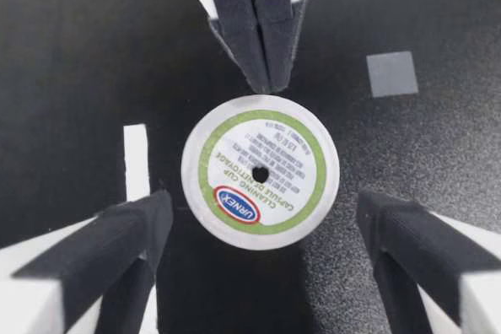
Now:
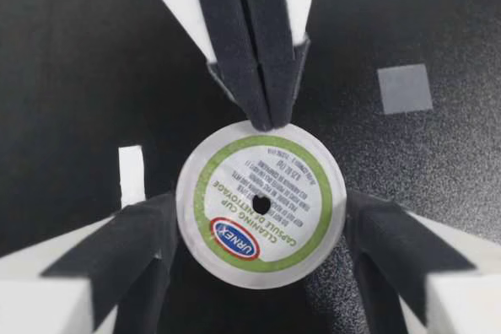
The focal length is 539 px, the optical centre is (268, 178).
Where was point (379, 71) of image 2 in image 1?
[368, 57]
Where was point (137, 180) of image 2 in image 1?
[141, 156]
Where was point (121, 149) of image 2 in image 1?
[126, 127]
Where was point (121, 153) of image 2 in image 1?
[126, 131]
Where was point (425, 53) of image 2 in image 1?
[411, 42]
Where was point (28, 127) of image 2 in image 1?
[39, 107]
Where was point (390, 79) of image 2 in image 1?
[379, 65]
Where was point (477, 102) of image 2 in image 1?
[460, 86]
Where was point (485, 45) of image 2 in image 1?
[466, 35]
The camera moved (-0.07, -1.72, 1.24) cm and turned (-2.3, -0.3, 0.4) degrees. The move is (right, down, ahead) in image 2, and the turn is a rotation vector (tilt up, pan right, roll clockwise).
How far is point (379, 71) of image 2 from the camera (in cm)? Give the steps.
Match in image 1: (368, 57)
Lens distortion: small
With the camera's turn undone = (368, 57) rotated by (2.3, 0.3, -0.4) degrees = (371, 33)
Parallax in y = 33 - 71 = -38 px
Pixels from centre = 33 - 178 = -145 px
Depth = (focal length * move down - pixels from centre * move ahead) / parallax = (539 * (-1.72) - (-145) * 1.24) / (-38) = (-927.08 - (-179.8)) / (-38) = -747.28 / (-38) = 19.7 cm
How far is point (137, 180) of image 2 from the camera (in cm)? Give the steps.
Match in image 1: (141, 156)
Lens distortion: small
With the camera's turn undone = (141, 156) rotated by (2.3, 0.3, -0.4) degrees = (143, 135)
Parallax in y = 135 - 180 = -45 px
Pixels from centre = 135 - 178 = -43 px
Depth = (focal length * move down - pixels from centre * move ahead) / parallax = (539 * (-1.72) - (-43) * 1.24) / (-45) = (-927.08 - (-53.32)) / (-45) = -873.76 / (-45) = 19.4 cm
